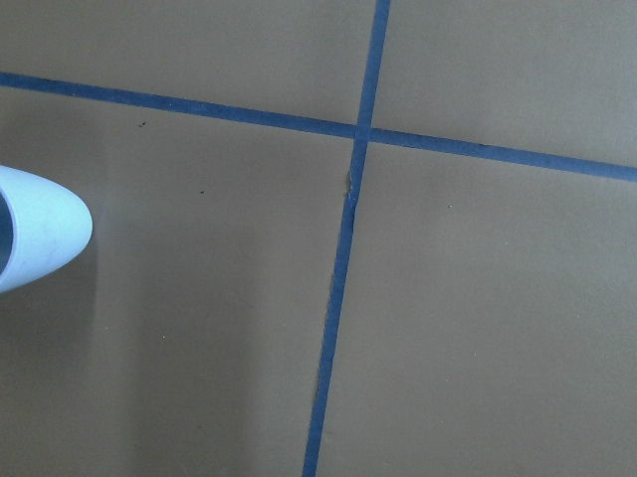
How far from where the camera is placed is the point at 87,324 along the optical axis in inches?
13.46

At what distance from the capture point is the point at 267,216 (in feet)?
1.110

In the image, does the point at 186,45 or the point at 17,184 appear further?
the point at 186,45

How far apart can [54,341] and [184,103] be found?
20.1 centimetres

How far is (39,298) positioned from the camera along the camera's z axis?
0.341m

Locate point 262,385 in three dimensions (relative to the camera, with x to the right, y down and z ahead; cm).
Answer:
(-4.3, 11.1, 34.5)

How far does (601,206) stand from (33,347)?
0.435m

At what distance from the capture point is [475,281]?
1.122ft

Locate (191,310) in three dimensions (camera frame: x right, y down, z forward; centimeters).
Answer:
(-9.5, 5.5, 34.2)

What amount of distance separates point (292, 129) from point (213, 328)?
15.8 centimetres

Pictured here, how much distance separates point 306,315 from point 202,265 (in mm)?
85

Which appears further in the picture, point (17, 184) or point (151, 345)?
point (151, 345)

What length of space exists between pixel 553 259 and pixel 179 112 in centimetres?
29.6

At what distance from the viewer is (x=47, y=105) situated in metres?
0.333

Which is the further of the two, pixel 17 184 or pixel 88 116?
pixel 88 116

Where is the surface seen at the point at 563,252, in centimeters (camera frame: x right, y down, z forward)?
(18.1, 1.2, 34.1)

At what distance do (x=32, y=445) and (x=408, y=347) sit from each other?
0.294 meters

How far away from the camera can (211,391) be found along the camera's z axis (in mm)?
345

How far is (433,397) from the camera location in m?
0.347

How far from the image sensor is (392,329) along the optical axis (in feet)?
1.127

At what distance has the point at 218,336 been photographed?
0.343 metres
